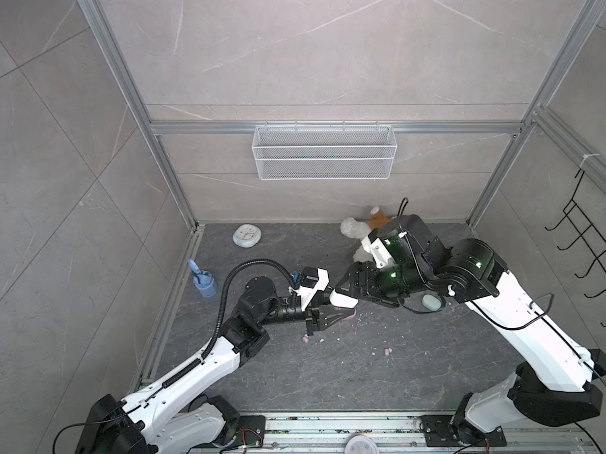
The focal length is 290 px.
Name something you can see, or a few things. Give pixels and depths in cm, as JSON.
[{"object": "white wire mesh basket", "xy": [278, 157], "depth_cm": 95.6}]
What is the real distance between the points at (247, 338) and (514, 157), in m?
1.05
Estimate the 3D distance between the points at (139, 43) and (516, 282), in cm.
101.4
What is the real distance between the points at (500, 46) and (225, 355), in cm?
101.3
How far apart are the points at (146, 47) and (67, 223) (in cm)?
50.0
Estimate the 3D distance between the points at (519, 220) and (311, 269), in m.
0.84
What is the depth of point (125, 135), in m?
0.86
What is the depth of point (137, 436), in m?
0.39
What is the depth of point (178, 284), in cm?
107.0
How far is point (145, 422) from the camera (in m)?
0.41
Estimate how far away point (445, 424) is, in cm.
75.9
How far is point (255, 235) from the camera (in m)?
1.16
